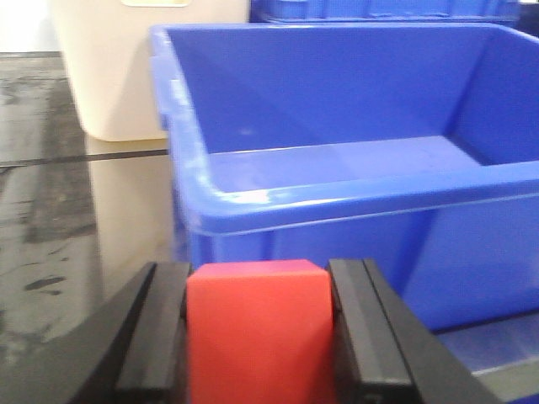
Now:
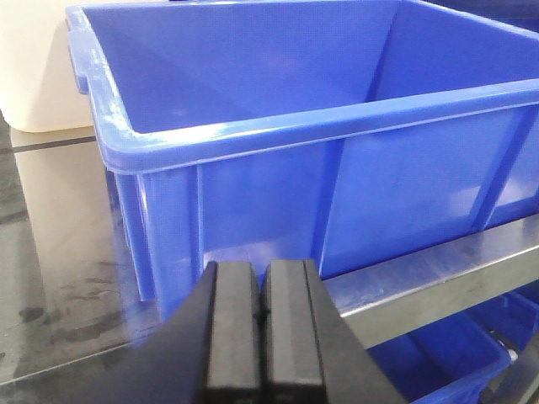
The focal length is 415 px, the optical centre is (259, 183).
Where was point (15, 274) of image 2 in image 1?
[82, 293]
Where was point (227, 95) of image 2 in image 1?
[298, 118]
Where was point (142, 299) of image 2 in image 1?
hidden
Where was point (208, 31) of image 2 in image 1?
[286, 54]
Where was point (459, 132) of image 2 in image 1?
out of view
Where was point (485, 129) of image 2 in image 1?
out of view
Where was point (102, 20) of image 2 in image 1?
[183, 42]
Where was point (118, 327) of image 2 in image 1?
hidden
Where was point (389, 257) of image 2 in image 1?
[465, 322]
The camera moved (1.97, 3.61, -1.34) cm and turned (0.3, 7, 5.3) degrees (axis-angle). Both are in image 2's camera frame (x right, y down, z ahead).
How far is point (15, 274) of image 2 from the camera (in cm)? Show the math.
Same point in image 1: (82, 293)
Lens distortion: small
Without the rotation = (82, 293) rotated by (-0.3, -7, -5.3) degrees = (30, 322)
Shift in y = 322 - 274 = 48 px
Pixels from centre = 322 - 183 = 139 px
Depth = (focal length * move down - pixels from centre * move ahead) / shift = (415 * 3.61 - 139 * (-1.34)) / 48 = (1498.15 - (-186.26)) / 48 = 1684.41 / 48 = 35.1 cm
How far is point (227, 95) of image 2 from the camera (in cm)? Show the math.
Same point in image 1: (298, 118)
Lens distortion: small
Without the rotation = (298, 118) rotated by (-0.3, -7, -5.3) degrees = (241, 119)
Shift in y = 119 - 95 = 24 px
Pixels from centre = 119 - 183 = -64 px
Depth = (focal length * move down - pixels from centre * move ahead) / shift = (415 * 3.61 - (-64) * (-1.34)) / 24 = (1498.15 - 85.76) / 24 = 1412.39 / 24 = 58.8 cm
